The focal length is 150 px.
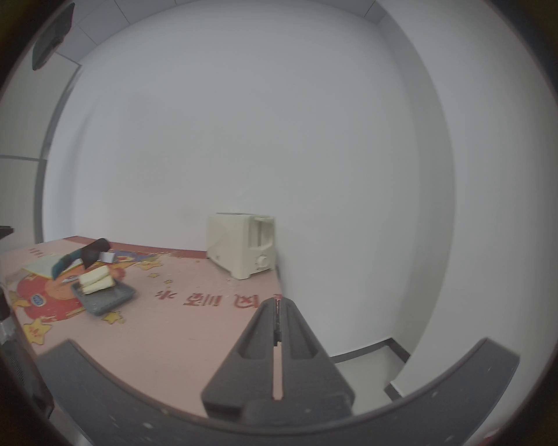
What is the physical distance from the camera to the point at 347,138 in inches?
22.96

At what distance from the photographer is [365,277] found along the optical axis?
0.597 meters

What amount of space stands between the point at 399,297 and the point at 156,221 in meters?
1.301

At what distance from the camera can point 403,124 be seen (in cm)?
60.1

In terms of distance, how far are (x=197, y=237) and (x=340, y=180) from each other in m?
0.663

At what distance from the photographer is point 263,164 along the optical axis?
23.58 inches

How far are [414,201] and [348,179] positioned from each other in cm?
44.4

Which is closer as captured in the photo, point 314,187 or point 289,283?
point 314,187

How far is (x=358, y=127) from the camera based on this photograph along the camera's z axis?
580 millimetres

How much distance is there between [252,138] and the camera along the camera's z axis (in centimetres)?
59.3

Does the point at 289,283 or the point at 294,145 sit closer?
the point at 294,145

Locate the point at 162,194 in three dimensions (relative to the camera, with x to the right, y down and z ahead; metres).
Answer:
(-0.557, -0.138, 0.602)

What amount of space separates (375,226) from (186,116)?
102.7 centimetres

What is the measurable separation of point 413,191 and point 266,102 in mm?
868

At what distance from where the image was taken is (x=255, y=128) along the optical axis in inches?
23.24

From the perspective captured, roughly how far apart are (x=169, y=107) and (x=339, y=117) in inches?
33.52

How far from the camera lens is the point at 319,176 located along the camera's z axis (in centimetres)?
59.4

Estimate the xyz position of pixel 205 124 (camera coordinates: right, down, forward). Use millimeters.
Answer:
(-344, -460, 580)

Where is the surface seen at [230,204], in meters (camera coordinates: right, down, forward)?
(-0.205, -0.080, 0.607)

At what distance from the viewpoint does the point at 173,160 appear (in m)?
0.582

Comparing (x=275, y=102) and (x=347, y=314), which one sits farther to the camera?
(x=347, y=314)
